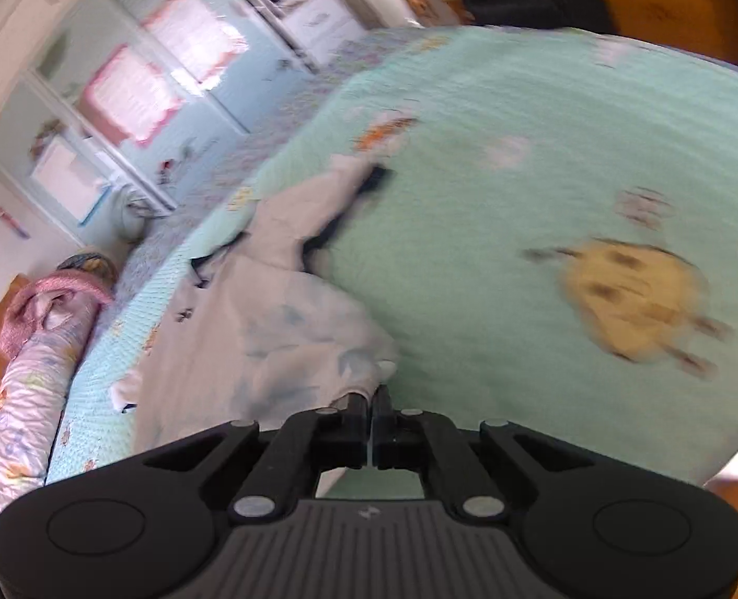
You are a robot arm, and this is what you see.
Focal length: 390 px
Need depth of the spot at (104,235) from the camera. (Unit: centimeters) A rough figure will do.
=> Close to 238 centimeters.
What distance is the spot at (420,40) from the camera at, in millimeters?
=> Maybe 835 millimeters.
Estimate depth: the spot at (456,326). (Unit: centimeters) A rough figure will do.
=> 28 centimeters or so.
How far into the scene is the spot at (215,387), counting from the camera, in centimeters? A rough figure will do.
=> 42 centimeters, roughly.
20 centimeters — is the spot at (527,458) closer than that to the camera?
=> yes
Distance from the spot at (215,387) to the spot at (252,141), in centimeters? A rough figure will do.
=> About 117 centimeters, straight-line.
